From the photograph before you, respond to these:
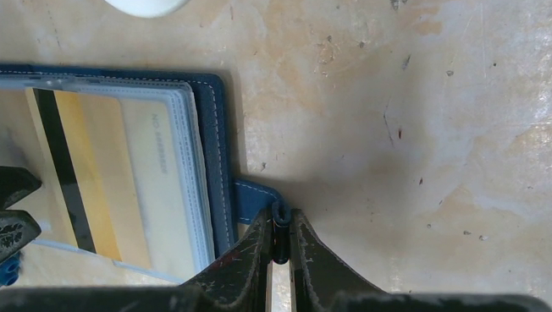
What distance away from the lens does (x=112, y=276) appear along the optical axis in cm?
21.7

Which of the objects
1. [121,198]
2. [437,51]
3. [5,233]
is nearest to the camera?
[437,51]

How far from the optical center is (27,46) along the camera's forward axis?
0.565ft

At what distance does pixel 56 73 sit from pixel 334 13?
12.8cm

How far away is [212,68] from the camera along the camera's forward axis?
14.0 cm

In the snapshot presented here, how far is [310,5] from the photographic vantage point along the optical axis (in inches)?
4.65

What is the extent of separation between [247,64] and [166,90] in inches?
1.22

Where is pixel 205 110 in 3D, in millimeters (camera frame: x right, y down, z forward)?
(-26, -17, 139)

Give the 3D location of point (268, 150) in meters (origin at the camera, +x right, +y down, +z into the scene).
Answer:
(-0.003, -0.002, 0.144)

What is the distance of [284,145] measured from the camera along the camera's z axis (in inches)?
5.52

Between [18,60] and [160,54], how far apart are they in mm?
83

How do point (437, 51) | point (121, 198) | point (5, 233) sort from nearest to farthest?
point (437, 51) → point (5, 233) → point (121, 198)

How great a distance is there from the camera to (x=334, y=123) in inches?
5.09

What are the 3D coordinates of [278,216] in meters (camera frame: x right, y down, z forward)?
(0.001, 0.023, 0.135)

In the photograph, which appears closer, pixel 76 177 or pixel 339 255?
pixel 339 255

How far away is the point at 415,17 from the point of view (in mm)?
107

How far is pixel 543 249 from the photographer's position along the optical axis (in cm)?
11.7

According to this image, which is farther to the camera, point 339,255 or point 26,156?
point 26,156

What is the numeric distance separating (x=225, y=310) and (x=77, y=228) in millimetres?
179

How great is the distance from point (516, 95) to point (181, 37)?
0.378 feet

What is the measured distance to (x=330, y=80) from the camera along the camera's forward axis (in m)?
0.124

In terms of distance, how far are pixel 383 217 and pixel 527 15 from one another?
0.078 metres

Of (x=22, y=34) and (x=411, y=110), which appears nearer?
(x=411, y=110)
